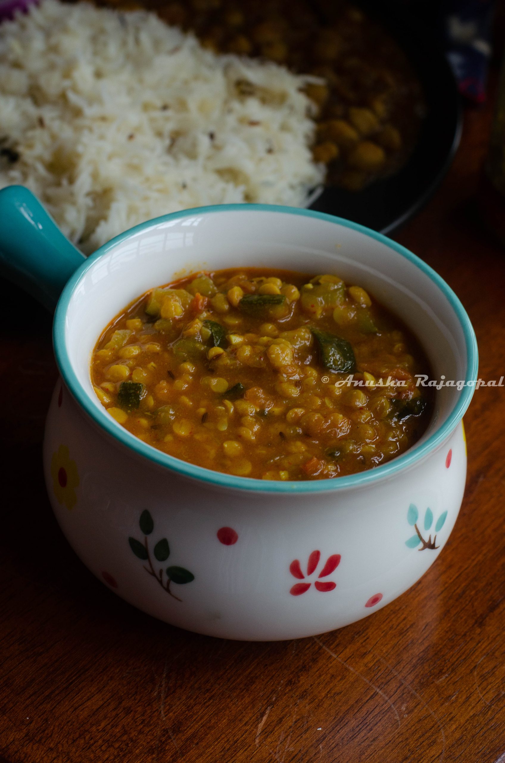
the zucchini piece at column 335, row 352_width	0.4 inches
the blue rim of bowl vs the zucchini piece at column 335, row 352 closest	the blue rim of bowl
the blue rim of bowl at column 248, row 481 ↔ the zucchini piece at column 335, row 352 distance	3.4 inches
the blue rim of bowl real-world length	4.6 inches
